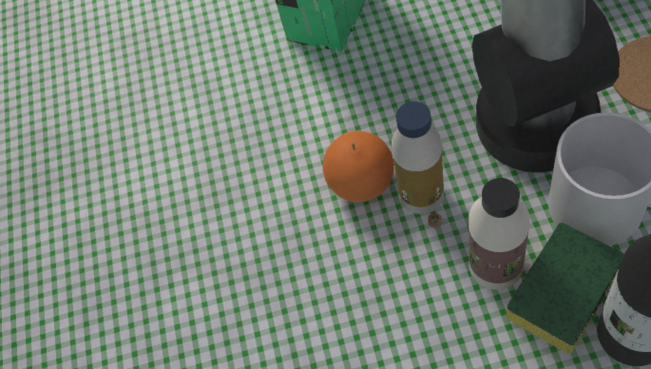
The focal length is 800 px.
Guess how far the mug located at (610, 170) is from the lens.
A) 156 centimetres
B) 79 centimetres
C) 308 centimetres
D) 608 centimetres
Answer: B)
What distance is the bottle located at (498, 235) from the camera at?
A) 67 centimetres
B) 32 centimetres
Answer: A)
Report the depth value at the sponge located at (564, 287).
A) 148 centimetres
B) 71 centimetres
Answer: B)
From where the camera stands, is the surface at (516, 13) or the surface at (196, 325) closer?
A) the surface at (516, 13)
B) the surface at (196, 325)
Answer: A)
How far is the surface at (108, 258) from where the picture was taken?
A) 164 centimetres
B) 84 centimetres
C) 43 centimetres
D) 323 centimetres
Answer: B)
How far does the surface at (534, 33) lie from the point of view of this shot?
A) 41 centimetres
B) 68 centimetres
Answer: B)
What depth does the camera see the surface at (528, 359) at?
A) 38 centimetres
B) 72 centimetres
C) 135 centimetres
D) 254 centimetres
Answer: B)
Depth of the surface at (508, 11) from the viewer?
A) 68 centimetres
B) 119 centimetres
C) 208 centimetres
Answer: A)
